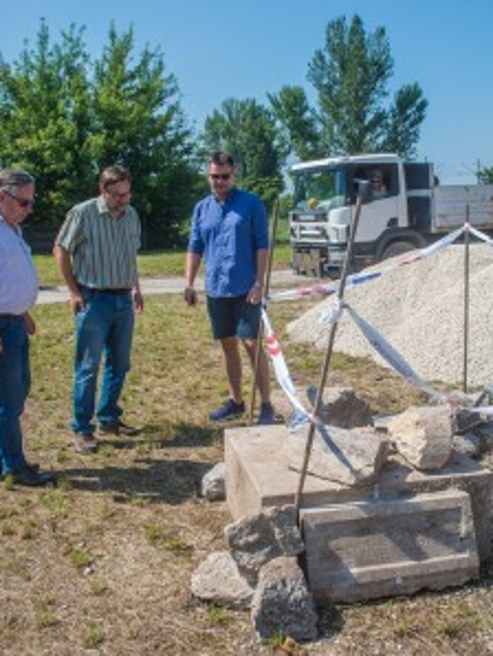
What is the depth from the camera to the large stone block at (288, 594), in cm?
308.2
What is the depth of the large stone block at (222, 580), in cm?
338.5
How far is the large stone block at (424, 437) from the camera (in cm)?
367.6
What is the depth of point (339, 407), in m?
4.533
